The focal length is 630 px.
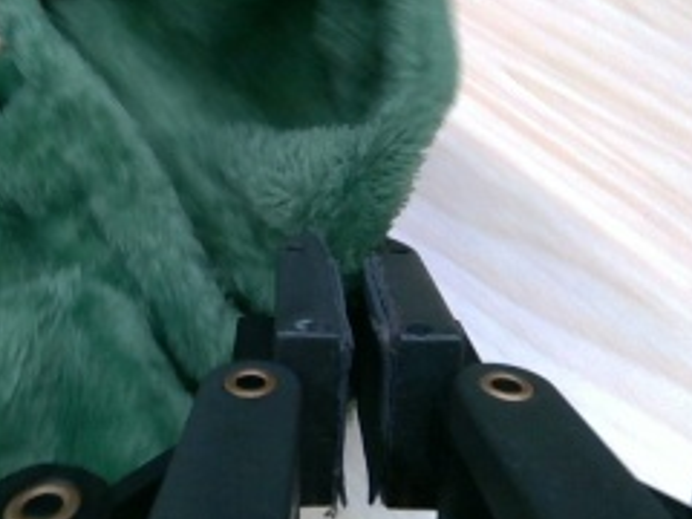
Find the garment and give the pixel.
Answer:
(27, 269)

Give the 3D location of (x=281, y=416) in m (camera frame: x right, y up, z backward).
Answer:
(-0.007, -0.016, -0.064)

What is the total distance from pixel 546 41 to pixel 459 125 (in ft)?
0.190

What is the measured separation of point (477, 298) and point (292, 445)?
149 millimetres

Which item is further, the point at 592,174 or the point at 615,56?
the point at 615,56

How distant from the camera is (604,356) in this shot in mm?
195

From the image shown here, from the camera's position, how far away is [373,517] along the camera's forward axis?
0.171 metres

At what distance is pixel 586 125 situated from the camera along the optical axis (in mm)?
237

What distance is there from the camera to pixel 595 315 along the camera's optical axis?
0.201 m

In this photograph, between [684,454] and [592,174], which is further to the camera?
[592,174]

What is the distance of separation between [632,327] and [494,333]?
42 mm

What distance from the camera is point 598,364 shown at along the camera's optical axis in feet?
0.635

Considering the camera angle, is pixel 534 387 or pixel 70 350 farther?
pixel 70 350

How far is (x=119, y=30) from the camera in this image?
15.6 cm

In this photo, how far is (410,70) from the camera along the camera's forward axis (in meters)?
0.128

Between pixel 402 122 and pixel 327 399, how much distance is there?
0.070 m

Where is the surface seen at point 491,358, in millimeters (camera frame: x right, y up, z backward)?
(43, -29, -194)

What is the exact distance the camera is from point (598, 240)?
0.214 m
